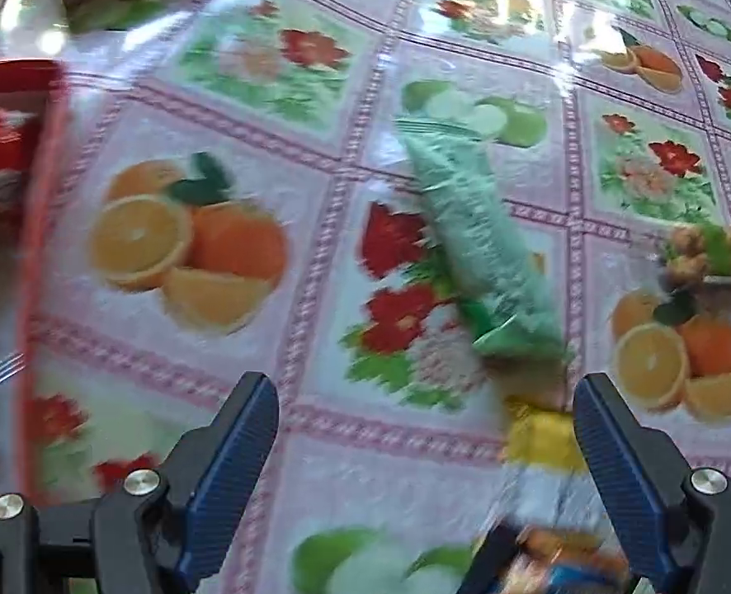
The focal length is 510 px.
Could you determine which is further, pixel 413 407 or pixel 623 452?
pixel 413 407

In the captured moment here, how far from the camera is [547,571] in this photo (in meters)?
0.15

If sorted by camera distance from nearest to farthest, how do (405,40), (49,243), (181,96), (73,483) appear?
(73,483), (49,243), (181,96), (405,40)

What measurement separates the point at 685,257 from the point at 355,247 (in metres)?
0.17

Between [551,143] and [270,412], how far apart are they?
0.760 ft

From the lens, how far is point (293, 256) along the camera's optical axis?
0.22m

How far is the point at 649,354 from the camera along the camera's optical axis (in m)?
0.22

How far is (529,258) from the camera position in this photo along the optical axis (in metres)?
0.21

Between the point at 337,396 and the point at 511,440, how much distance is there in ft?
0.23

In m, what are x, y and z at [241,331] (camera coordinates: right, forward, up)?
(-0.051, 0.203, -0.014)

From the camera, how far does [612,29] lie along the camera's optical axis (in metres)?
0.34

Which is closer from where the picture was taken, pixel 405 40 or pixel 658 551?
pixel 658 551

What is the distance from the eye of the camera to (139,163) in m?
0.21

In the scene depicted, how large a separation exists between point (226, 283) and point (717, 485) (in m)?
0.19

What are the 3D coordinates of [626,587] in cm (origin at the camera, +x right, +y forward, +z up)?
(9.1, 14.7, -11.0)

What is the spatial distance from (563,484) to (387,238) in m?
0.13

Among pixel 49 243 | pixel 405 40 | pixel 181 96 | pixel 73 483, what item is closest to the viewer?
pixel 73 483

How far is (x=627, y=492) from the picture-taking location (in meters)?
0.08

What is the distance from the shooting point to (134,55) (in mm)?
233

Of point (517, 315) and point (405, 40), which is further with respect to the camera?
point (405, 40)

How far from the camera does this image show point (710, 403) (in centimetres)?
20.6

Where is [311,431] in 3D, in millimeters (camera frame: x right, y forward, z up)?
(-22, 194, -52)

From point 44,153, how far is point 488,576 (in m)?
0.23
